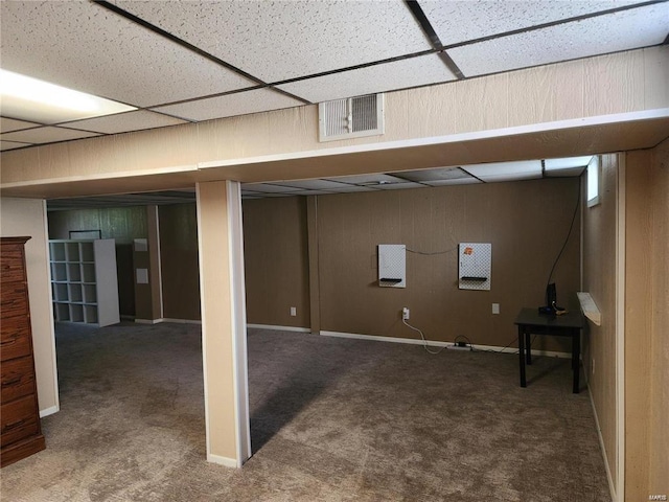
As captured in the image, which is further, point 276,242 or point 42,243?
point 276,242

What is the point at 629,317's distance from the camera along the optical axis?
6.81 feet

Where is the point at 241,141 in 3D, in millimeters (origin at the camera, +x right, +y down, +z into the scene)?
(-508, -599, 2318)

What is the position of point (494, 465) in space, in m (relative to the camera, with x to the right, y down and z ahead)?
(1.09, 1.45, 2.86)

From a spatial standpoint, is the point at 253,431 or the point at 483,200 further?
the point at 483,200

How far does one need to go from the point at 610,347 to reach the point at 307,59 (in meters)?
2.36

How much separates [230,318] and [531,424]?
100 inches

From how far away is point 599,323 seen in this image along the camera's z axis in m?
2.90

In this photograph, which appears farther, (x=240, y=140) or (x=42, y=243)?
(x=42, y=243)

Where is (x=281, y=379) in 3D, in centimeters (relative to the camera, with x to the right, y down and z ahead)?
(-58, 141, 464)

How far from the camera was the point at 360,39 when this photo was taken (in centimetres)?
136

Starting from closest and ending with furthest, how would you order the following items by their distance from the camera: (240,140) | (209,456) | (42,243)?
(240,140) < (209,456) < (42,243)

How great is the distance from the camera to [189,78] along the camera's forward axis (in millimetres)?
1688

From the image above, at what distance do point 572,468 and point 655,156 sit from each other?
6.80 feet

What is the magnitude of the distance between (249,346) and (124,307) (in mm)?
3579

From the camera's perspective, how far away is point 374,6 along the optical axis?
1157 mm

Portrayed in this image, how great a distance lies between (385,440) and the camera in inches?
127

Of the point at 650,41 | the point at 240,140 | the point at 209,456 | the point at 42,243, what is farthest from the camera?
the point at 42,243

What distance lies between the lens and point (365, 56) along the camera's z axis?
59.6 inches

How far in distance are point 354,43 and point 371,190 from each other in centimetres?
453

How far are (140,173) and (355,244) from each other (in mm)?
3918

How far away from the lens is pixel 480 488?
2.62m

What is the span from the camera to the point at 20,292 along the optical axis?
324 cm
